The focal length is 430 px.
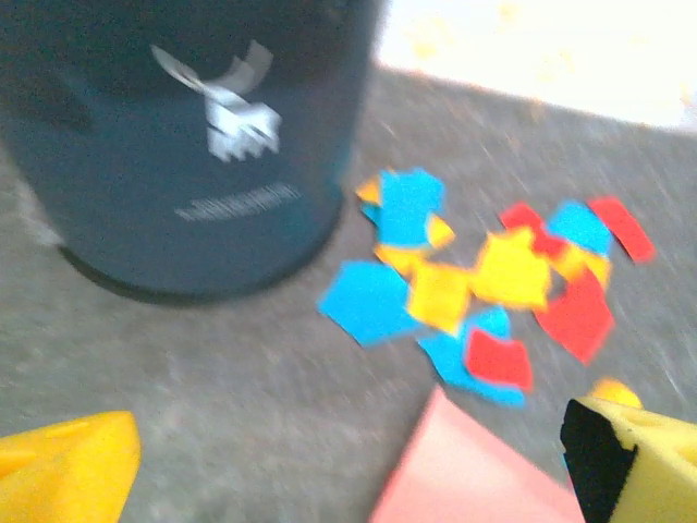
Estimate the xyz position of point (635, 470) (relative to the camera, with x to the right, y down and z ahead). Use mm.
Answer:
(49, 35, 71)

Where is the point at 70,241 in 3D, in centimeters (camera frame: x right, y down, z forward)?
(-17.0, -1.3, 26.5)

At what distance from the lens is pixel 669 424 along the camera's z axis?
0.075 metres

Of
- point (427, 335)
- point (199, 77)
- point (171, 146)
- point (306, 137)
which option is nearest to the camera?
point (199, 77)

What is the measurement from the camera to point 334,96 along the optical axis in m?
0.217

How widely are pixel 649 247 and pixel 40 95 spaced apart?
47.5cm

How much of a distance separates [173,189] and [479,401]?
23.6 cm

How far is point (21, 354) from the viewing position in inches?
10.19

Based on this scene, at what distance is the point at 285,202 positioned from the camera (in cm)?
24.8

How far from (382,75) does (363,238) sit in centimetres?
23.1

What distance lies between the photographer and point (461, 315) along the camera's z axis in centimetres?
32.6

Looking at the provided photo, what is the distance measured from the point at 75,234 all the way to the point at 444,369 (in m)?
0.251

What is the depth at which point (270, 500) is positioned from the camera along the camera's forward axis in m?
0.240

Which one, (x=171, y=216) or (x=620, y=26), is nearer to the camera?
(x=171, y=216)

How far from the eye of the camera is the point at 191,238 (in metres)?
0.238

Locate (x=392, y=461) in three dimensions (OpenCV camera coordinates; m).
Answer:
(0.030, 0.122, 0.263)

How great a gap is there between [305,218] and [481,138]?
0.856 feet

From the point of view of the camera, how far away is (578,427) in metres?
0.088

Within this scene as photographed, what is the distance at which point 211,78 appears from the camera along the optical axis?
0.543ft

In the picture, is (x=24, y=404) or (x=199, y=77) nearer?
(x=199, y=77)

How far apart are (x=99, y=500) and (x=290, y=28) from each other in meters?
0.162

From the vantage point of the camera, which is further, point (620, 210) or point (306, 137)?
point (620, 210)

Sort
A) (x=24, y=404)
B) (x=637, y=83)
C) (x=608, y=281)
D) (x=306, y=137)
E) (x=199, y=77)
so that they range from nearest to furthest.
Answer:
1. (x=199, y=77)
2. (x=306, y=137)
3. (x=24, y=404)
4. (x=608, y=281)
5. (x=637, y=83)
